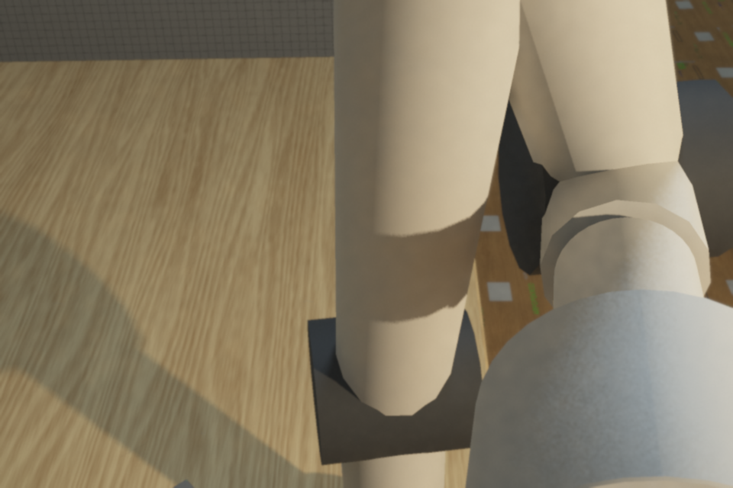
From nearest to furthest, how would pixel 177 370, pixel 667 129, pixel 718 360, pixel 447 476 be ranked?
1. pixel 718 360
2. pixel 667 129
3. pixel 447 476
4. pixel 177 370

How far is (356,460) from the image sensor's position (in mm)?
436

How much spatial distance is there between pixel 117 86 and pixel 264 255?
1.182 feet

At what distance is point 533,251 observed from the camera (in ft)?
1.137

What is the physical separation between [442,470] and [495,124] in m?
0.243

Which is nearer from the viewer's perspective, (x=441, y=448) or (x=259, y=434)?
(x=441, y=448)

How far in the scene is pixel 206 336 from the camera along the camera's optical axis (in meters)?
0.720

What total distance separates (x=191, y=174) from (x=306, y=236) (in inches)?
5.96

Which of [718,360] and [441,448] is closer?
[718,360]

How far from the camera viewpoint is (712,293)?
186.4cm

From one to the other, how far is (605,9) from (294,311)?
52.1 cm

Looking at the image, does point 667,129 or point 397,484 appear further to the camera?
point 397,484

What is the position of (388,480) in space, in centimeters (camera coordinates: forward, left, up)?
(45.2, -1.0, -10.9)

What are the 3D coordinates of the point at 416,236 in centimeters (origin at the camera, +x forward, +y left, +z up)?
(30.6, -1.6, 0.2)

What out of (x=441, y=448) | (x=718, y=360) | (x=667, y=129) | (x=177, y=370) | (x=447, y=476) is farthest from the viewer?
(x=177, y=370)

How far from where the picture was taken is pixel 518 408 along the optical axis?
203 millimetres

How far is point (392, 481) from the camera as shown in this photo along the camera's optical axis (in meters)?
0.452

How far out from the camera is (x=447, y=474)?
0.609m

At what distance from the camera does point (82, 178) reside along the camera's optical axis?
903 millimetres

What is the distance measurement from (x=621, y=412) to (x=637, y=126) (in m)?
0.131

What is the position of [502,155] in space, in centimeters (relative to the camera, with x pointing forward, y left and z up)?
(37.8, -5.2, 3.4)

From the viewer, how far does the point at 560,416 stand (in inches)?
7.48

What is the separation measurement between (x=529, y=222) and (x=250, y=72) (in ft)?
2.524
